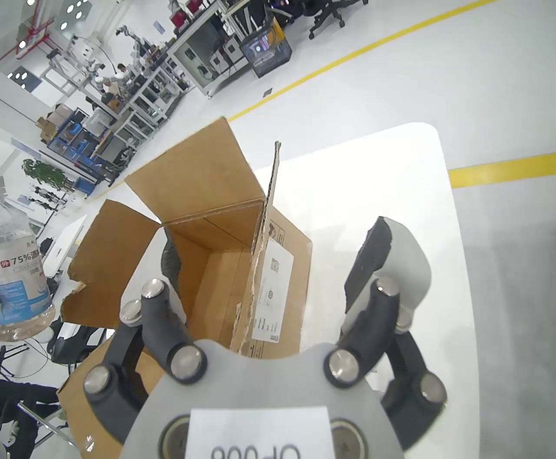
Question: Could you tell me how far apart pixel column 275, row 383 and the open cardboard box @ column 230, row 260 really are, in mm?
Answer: 472

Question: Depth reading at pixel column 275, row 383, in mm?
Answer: 49

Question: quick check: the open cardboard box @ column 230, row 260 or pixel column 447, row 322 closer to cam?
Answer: pixel column 447, row 322

